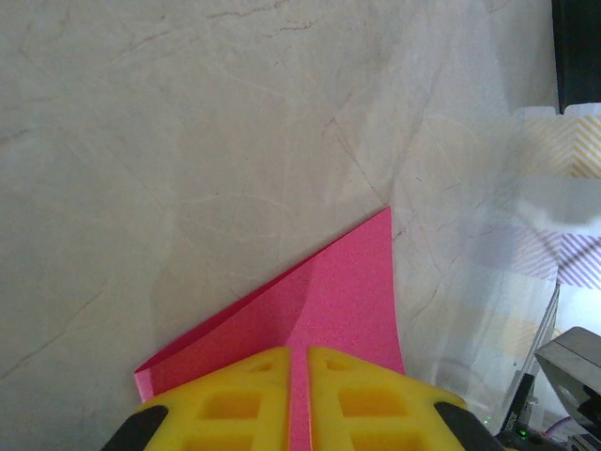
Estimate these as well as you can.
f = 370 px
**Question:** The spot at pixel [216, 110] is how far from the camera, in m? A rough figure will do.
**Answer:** The spot at pixel [216, 110] sits about 0.07m away.

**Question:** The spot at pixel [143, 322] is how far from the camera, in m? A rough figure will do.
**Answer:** The spot at pixel [143, 322] sits about 0.07m away.

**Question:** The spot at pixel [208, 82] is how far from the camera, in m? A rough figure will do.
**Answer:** The spot at pixel [208, 82] sits about 0.07m away.

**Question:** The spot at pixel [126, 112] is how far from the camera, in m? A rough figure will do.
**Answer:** The spot at pixel [126, 112] sits about 0.06m away.

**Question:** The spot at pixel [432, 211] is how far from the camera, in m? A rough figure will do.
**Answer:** The spot at pixel [432, 211] sits about 0.16m away.

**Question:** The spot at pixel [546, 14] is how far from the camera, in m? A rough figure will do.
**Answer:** The spot at pixel [546, 14] sits about 0.26m away.

